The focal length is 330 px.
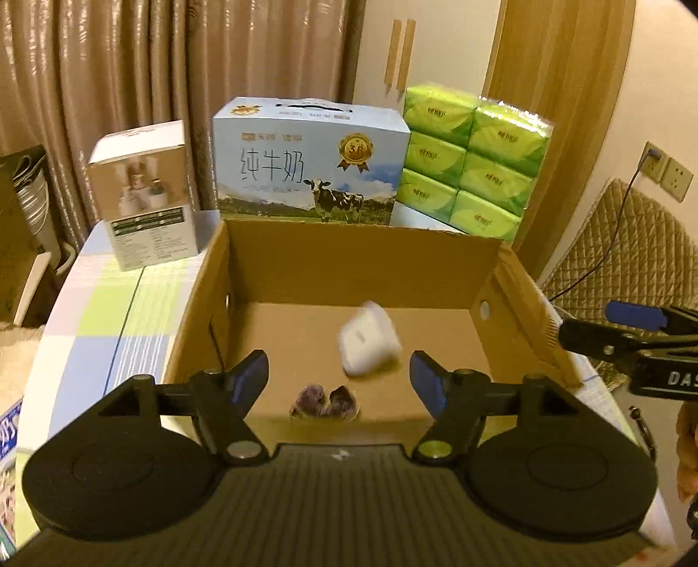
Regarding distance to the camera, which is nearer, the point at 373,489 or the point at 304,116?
the point at 373,489

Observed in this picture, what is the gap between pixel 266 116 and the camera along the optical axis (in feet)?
1.265

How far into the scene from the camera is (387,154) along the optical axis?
1.387 ft

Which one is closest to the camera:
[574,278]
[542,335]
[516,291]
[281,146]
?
[542,335]

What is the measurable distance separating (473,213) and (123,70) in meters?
1.286

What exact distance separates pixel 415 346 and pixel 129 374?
0.346 m

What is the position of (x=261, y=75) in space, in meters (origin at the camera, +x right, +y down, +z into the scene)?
(-0.299, -0.760, 1.023)

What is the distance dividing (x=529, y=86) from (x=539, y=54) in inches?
3.14

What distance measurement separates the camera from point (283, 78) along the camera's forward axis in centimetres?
109.4

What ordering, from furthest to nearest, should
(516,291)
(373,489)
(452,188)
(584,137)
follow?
(584,137) > (452,188) > (516,291) > (373,489)

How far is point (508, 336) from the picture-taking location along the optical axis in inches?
13.42

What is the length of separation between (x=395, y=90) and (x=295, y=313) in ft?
2.496

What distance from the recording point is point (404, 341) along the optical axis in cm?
39.3

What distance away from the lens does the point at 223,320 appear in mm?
324

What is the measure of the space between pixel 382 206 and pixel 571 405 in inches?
17.17

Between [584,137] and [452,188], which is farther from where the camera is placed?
[584,137]

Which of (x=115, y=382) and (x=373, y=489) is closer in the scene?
(x=373, y=489)

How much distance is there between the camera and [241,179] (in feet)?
1.449

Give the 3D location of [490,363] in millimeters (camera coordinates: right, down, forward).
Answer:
(191, 109, 374)

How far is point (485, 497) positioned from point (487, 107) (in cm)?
55.7

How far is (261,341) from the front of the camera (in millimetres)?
369

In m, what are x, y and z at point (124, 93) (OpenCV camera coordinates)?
(-0.833, -0.712, 0.900)

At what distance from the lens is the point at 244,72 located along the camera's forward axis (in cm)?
101.0
